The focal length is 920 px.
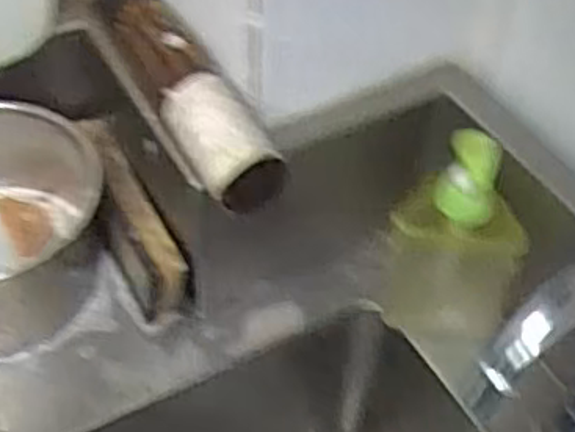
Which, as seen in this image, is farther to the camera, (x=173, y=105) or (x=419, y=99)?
(x=419, y=99)

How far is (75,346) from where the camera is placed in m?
0.708

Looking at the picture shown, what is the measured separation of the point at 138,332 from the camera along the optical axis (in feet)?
2.367

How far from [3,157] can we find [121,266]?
0.148 meters

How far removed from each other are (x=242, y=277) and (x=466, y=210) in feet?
0.638

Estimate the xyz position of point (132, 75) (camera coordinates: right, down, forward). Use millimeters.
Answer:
(-116, -105, 684)

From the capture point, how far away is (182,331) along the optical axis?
0.725 m

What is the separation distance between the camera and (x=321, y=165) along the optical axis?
2.220 ft

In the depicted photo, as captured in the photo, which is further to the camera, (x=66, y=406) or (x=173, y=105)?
(x=66, y=406)

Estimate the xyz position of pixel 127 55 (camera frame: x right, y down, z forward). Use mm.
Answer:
(-121, -121, 691)

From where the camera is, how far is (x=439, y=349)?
0.757 metres

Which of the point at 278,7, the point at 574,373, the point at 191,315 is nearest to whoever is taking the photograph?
the point at 574,373

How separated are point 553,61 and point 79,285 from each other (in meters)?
0.392

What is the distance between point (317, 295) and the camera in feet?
2.490

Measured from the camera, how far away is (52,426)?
0.693 m

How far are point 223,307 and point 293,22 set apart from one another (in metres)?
0.236

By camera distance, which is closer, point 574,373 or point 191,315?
point 574,373

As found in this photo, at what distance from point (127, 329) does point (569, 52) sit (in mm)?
383

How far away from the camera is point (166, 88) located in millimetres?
630

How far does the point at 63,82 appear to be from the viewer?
0.788m

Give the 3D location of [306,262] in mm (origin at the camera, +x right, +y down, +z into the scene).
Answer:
(15, 37, 743)

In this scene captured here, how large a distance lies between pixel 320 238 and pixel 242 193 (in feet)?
0.550

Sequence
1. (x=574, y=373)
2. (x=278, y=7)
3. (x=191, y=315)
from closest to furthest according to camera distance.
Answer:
(x=574, y=373) → (x=278, y=7) → (x=191, y=315)
